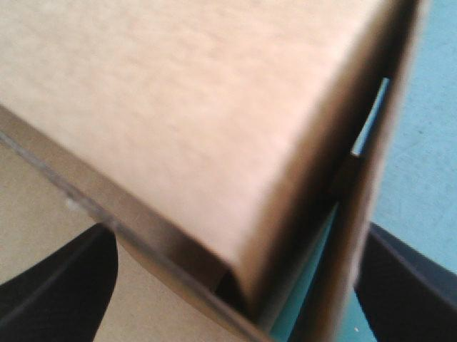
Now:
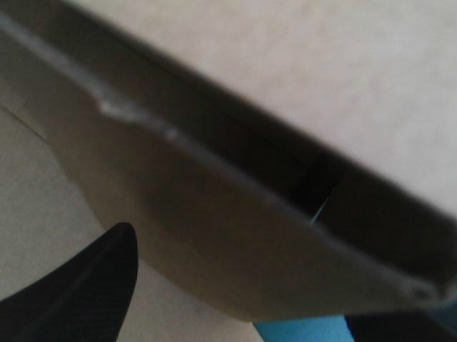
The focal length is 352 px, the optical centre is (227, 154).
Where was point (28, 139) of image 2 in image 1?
[45, 185]
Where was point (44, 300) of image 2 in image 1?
on the gripper
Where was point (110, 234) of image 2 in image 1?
on the gripper
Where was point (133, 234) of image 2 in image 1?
on the gripper
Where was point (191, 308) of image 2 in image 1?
[203, 330]
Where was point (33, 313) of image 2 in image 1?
on the gripper
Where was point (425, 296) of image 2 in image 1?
on the gripper
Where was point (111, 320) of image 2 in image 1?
on the gripper
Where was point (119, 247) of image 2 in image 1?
on the gripper
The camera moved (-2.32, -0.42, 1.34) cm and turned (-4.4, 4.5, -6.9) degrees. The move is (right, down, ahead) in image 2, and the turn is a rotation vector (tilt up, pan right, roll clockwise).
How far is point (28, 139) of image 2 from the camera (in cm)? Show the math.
In image 1: (45, 185)
Lens distortion: small
Corrected for the turn = (45, 185) rotated by (4.4, -4.5, 6.9) degrees = (8, 134)
Parallax in x = 8 - 28 = -20 px
Pixels from centre = 8 - 227 = -219 px
Depth = (focal length * move right - pixels from centre * move ahead) / parallax = (352 * (-2.32) - (-219) * 1.34) / (-20) = (-816.64 - (-293.46)) / (-20) = -523.18 / (-20) = 26.2 cm
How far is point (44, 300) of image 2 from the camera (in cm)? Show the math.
In image 1: it moves with the camera, so can't triangulate
Depth by eye ≈ 7.4 cm
